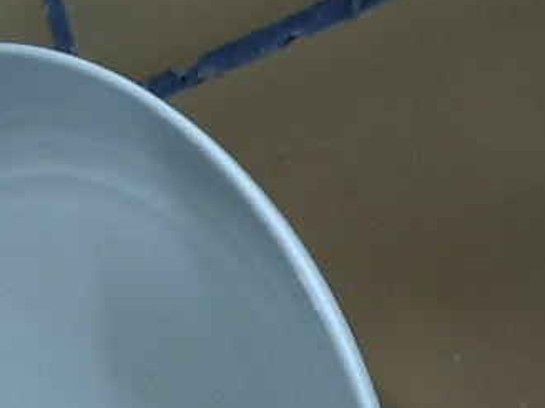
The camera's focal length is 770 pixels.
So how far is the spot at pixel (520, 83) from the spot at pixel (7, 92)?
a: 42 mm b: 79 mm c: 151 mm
c
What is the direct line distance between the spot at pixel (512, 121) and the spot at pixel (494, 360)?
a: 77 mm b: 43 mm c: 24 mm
a
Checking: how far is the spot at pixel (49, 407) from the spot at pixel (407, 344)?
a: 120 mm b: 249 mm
a
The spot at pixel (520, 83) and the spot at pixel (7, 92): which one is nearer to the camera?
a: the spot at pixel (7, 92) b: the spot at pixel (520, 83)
a
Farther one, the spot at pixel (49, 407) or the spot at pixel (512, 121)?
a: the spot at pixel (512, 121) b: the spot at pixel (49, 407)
a
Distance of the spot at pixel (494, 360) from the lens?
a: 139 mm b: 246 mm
b
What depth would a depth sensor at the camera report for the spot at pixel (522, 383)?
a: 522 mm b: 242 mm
b
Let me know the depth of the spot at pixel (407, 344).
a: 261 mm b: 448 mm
a
